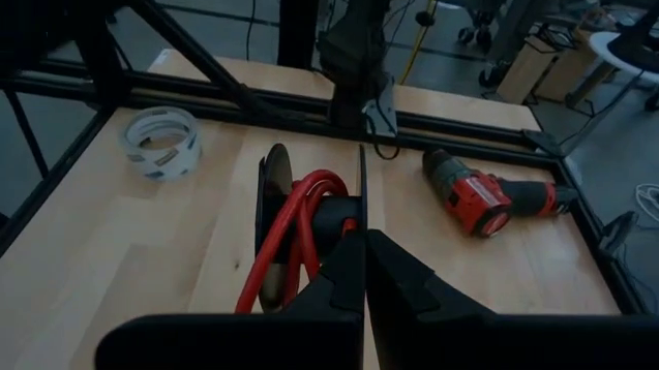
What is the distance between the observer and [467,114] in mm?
637

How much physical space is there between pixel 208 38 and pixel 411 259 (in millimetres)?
2396

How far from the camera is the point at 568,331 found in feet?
0.11

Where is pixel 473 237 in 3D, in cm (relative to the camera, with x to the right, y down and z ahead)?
(19.6, 7.1, 45.6)

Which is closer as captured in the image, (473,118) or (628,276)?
(628,276)

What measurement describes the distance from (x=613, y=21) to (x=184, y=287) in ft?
8.78

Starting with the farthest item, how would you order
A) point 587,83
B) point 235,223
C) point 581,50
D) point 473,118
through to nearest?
point 587,83, point 581,50, point 473,118, point 235,223

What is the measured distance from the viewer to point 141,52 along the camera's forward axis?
6.291 feet

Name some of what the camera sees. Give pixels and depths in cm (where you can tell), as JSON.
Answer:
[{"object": "black reel", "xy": [272, 195], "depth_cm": 12.2}, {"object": "cord", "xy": [299, 220]}]

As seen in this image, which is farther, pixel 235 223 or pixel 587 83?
pixel 587 83

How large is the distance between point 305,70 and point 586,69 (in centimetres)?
217.5

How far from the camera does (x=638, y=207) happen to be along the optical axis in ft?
5.55

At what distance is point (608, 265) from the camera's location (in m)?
0.44

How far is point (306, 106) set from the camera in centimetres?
56.2

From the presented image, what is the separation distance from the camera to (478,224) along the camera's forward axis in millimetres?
425

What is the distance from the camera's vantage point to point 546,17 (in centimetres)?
202.8

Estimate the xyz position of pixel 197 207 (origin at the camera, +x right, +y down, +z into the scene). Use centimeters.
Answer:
(-16.8, 2.8, 42.6)

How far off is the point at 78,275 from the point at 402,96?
1.857 ft
